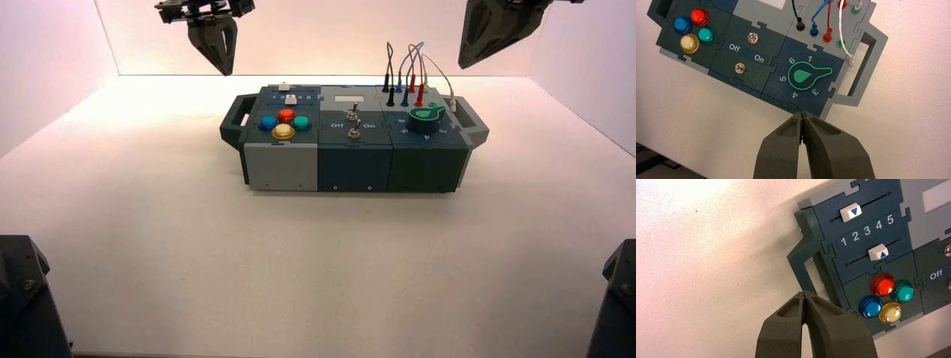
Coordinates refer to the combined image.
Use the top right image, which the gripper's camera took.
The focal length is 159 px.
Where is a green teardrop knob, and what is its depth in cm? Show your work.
Position in the image: (804, 76)
Edge pixels: (805, 89), (811, 65)
Size in the image = √((811 − 805)² + (89 − 65)²) = 25 px
Actual size ≈ 3.7 cm
Distance = focal length × actual size ÷ size in the image = 159 × 3.7 ÷ 25 = 23.5 cm
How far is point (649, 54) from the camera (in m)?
0.37
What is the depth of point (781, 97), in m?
0.25
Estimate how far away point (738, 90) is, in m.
0.35
